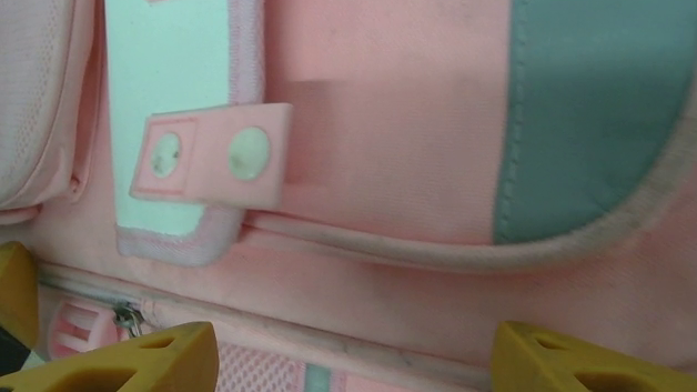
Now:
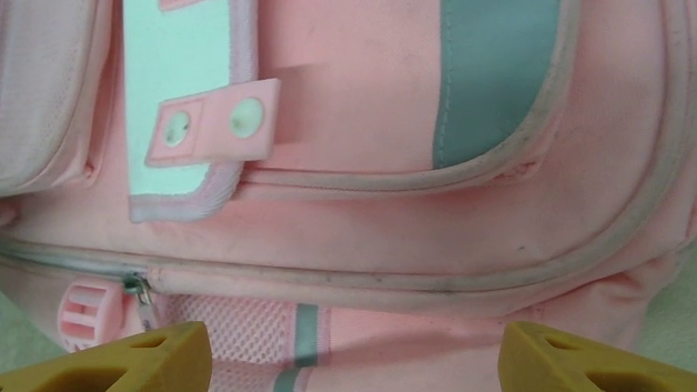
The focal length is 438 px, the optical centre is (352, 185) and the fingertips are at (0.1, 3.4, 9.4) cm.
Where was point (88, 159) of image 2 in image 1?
[73, 172]
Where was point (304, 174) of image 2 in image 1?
[321, 227]
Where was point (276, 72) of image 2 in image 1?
[288, 89]
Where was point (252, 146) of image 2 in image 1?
[255, 192]
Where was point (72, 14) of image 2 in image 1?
[47, 1]
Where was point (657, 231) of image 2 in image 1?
out of view
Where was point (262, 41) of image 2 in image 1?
[270, 47]
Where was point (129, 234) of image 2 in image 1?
[119, 261]
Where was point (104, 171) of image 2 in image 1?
[90, 186]
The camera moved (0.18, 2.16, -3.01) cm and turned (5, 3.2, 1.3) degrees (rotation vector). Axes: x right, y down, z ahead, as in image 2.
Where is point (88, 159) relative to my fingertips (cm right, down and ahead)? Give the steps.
Same point in image 1: (73, 172)
Lens distortion: small
Without the rotation = (73, 172) rotated by (-5, -3.2, -1.3) degrees = (37, 217)
Parallax in y = 217 - 159 = 58 px
Pixels from centre = 217 - 185 = 32 px
Depth = (focal length · move down - pixels from centre · move ahead) / parallax = (438 · 2.16 - 32 · (-3.01)) / 58 = (946.08 - (-96.32)) / 58 = 1042.4 / 58 = 18.0 cm
Right of the camera = (x - centre x) · depth / focal length = (88 - 352) · 18.0 / 438 = -10.8 cm
Down from the camera = (y - centre y) · depth / focal length = (159 - 185) · 18.0 / 438 = -1.1 cm
Offset = (right, down, depth) - fingertips = (-10.8, -1.1, 18.0) - (0.1, 3.4, 9.4) = (-10.9, -4.5, 8.6) cm
Would closing now pinch that exact spot? no
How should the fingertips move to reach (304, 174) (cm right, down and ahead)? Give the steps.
Same point in image 1: (321, 227)
Lens distortion: small
Without the rotation = (321, 227) rotated by (-5, -3.2, -1.3) degrees = (297, 267)
Parallax in y = 267 - 174 = 93 px
Pixels from centre = 267 - 185 = 82 px
Depth = (focal length · move down - pixels from centre · move ahead) / parallax = (438 · 2.16 - 82 · (-3.01)) / 93 = (946.08 - (-246.82)) / 93 = 1192.9 / 93 = 12.8 cm
Right of the camera = (x - centre x) · depth / focal length = (304 - 352) · 12.8 / 438 = -1.4 cm
Down from the camera = (y - centre y) · depth / focal length = (174 - 185) · 12.8 / 438 = -0.3 cm
Offset = (right, down, depth) - fingertips = (-1.4, -0.3, 12.8) - (0.1, 3.4, 9.4) = (-1.5, -3.7, 3.4) cm
Would closing now pinch that exact spot? no
